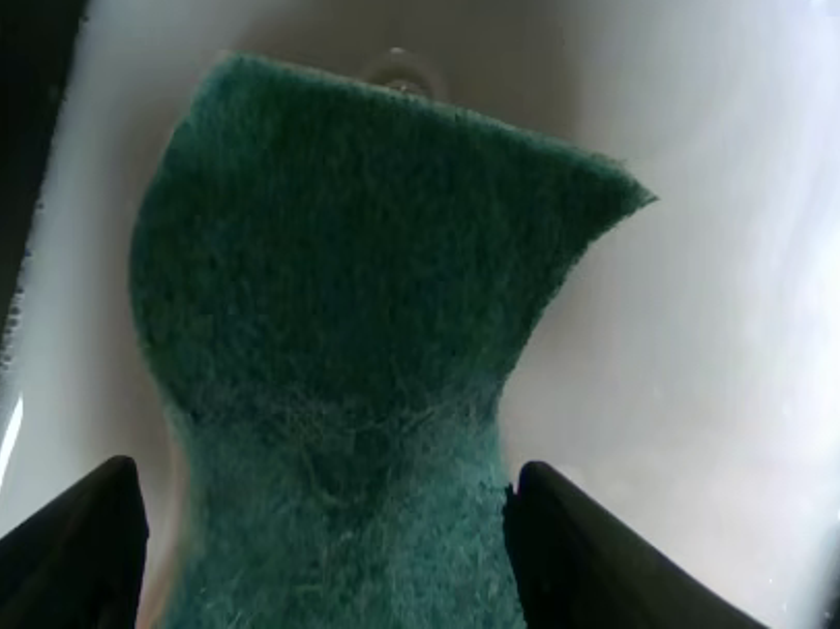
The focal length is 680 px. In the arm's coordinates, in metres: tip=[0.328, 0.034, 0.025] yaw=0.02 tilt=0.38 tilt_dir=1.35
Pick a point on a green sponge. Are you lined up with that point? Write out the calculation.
Green sponge: at (367, 228)
Where the gripper would land: (318, 485)
Error right in the image ≈ 0.006 m
Error up in the image ≈ 0.038 m
Image right, in the arm's axes = (cos(yaw), sin(yaw)) = (cos(0.02), sin(0.02)) = (1.000, 0.020)
Image up, in the arm's axes = (-sin(yaw), cos(yaw)) = (-0.020, 1.000)
Move = error right * image right + error up * image up = 0.006 * (1.000, 0.020) + 0.038 * (-0.020, 1.000) = (0.005, 0.038) m
Goal = tip + move = (0.328, 0.034) + (0.005, 0.038) = (0.333, 0.072) m
Length of the move = sqrt(0.005^2 + 0.038^2) = 0.038 m
Lined up (within 0.02 m)? 0.038 >= 0.02, so no
